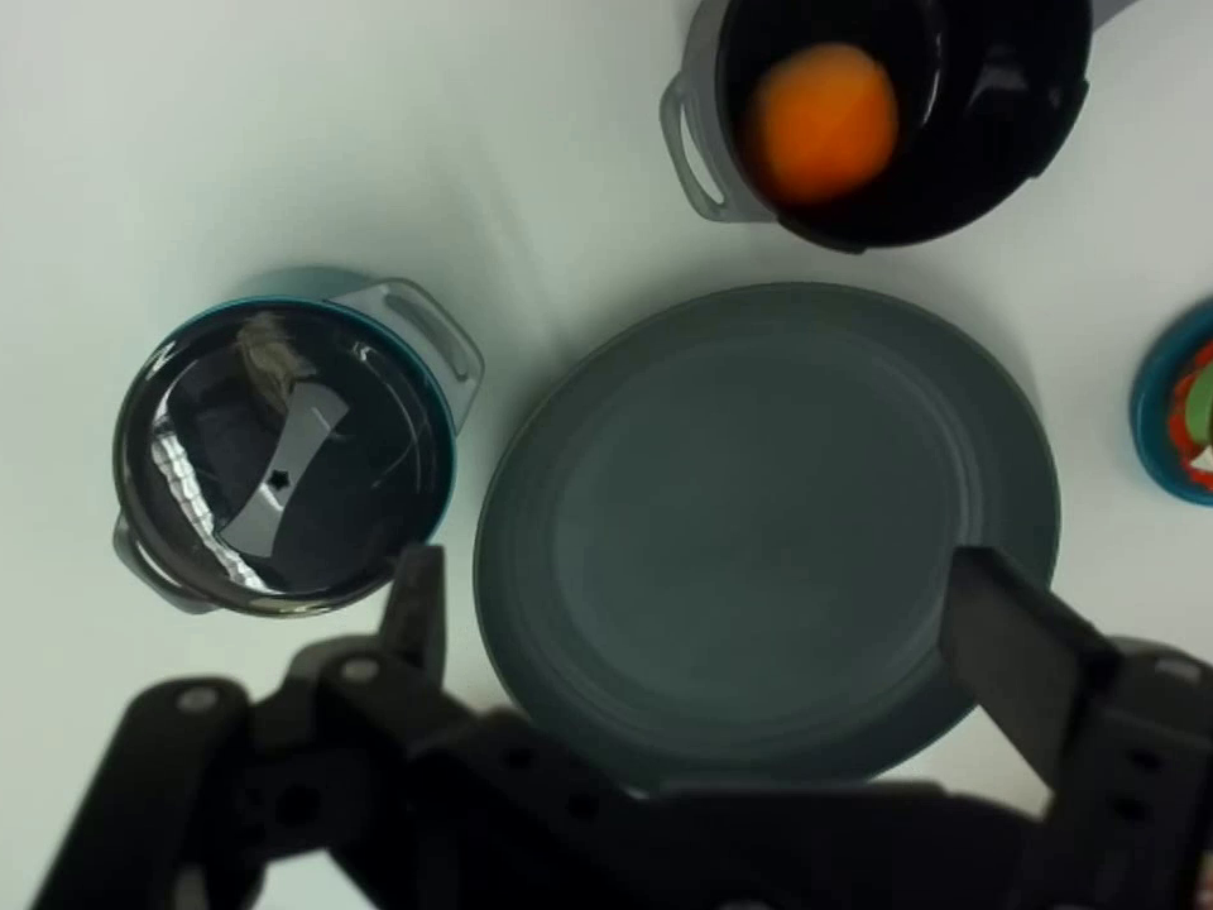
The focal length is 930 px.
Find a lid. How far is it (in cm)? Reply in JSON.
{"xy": [356, 489], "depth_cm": 32.0}
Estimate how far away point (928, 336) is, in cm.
37.3
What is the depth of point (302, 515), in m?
0.319
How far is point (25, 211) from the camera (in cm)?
36.7
